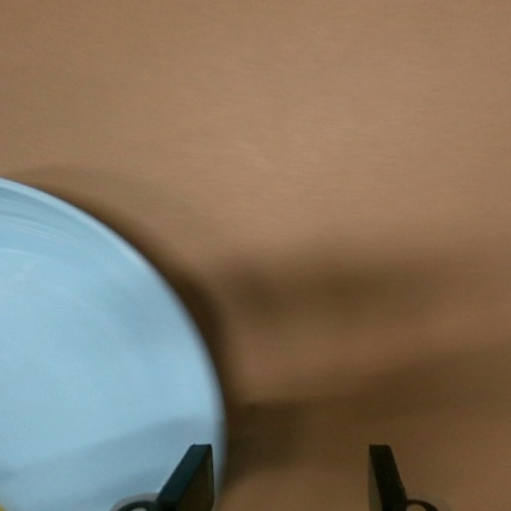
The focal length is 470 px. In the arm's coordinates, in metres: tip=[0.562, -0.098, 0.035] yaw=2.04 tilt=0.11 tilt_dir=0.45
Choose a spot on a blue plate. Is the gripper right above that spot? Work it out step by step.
Blue plate: at (77, 389)
Going straight down, the gripper lands at: (295, 415)
Offset right in the image ≈ -0.093 m
Offset up in the image ≈ 0.016 m
Image right, in the arm's axes = (cos(yaw), sin(yaw)) = (cos(2.04), sin(2.04)) = (-0.452, 0.892)
Image up, in the arm's axes = (-sin(yaw), cos(yaw)) = (-0.892, -0.452)
Move = offset right × image right + offset up × image up = -0.093 × (-0.452, 0.892) + 0.016 × (-0.892, -0.452) = (0.028, -0.090) m
Target = tip + move = (0.562, -0.098) + (0.028, -0.090) = (0.590, -0.188) m
Length of the move = √(0.028² + (-0.090)²) = 0.094 m
Lined up (within 0.02 m)? 0.094 ≥ 0.02, so no
